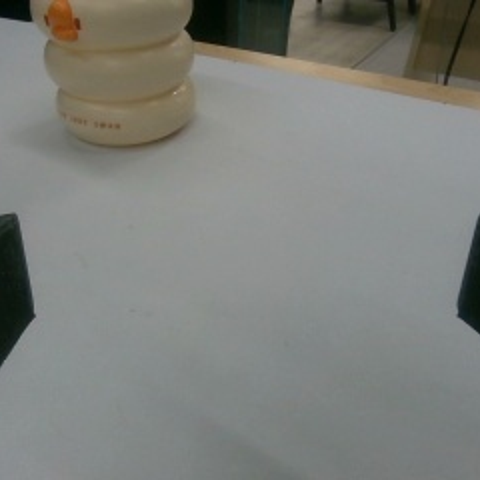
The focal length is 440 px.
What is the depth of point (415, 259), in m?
0.21
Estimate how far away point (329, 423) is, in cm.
15.1
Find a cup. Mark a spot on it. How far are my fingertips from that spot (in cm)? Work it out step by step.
Where the fingertips would meet: pixel (247, 265), depth ≈ 11.2 cm
Cup: pixel (121, 75), depth ≈ 26.9 cm
Ahead = object depth - fingertip depth = 26.9 - 11.2 = 15.7 cm
Right of the fingertips ≈ -6.6 cm
Down from the fingertips ≈ -10.9 cm
Total distance = √(ahead² + right² + down²) = √(15.7² + (-6.6)² + (-10.9)²) = 20.2 cm
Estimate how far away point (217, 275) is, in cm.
20.9
